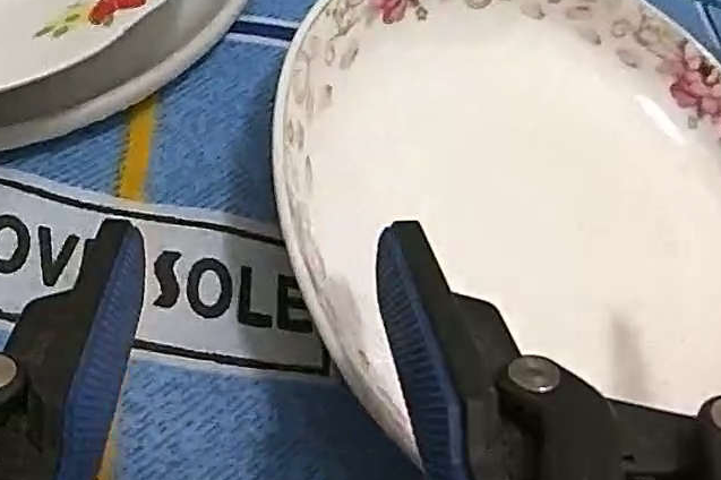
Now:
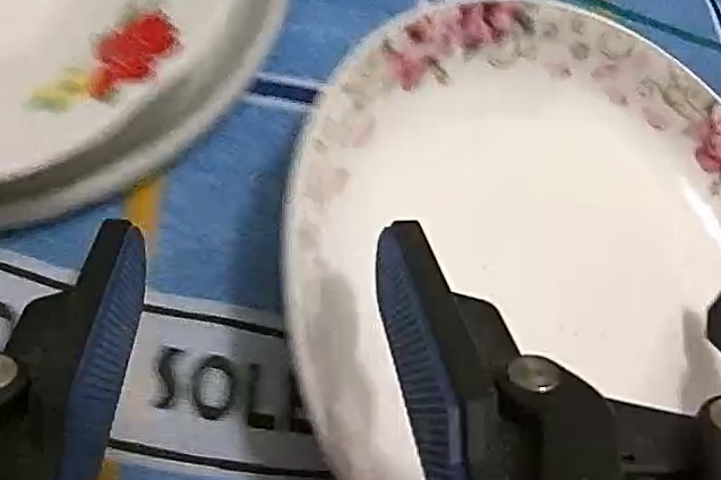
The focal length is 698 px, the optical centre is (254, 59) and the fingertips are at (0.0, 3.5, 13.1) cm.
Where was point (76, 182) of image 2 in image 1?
[80, 104]
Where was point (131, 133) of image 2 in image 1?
[129, 56]
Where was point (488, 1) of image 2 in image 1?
out of view
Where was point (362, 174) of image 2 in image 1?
[348, 93]
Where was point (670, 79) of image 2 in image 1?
[641, 20]
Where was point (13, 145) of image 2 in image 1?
[21, 65]
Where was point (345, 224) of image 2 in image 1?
[326, 138]
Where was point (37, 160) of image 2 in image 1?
[44, 73]
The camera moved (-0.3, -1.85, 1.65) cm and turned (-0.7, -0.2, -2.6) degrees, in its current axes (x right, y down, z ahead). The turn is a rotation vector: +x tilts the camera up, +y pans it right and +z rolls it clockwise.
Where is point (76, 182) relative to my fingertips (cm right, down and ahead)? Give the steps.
Match in image 1: (80, 104)
Lens distortion: small
Without the rotation = (80, 104) rotated by (0.7, 0.2, 2.6) degrees = (81, 88)
Disparity in y = 88 - 182 = -94 px
Pixels from centre = 88 - 59 = 29 px
Depth = (focal length * move down - pixels from centre * move ahead) / disparity = (698 * (-1.85) - 29 * 1.65) / (-94) = (-1291.3 - 47.85) / (-94) = -1339.15 / (-94) = 14.2 cm
Right of the camera ~ -3.8 cm
Down from the camera ~ 2.6 cm
Offset = (right, down, depth) - fingertips = (-3.8, 2.6, 14.2) - (0.0, 3.5, 13.1) = (-3.8, -0.9, 1.1) cm
Is that point where the fingertips would close? maybe
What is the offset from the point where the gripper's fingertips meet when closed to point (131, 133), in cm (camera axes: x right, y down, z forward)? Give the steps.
Match in image 1: (129, 56)
Lens distortion: small
Without the rotation = (129, 56) rotated by (0.7, 0.2, 2.6) degrees = (132, 42)
Disparity in y = 42 - 133 = -91 px
Pixels from centre = 42 - 59 = -17 px
Depth = (focal length * move down - pixels from centre * move ahead) / disparity = (698 * (-1.85) - (-17) * 1.65) / (-91) = (-1291.3 - (-28.05)) / (-91) = -1263.25 / (-91) = 13.9 cm
Right of the camera = (x - centre x) * depth / focal length = (131 - 254) * 13.9 / 698 = -2.4 cm
Down from the camera = (y - centre y) * depth / focal length = (133 - 59) * 13.9 / 698 = 1.5 cm
Offset = (right, down, depth) - fingertips = (-2.4, 1.5, 13.9) - (0.0, 3.5, 13.1) = (-2.4, -2.0, 0.8) cm
Is that point where the fingertips would close? maybe
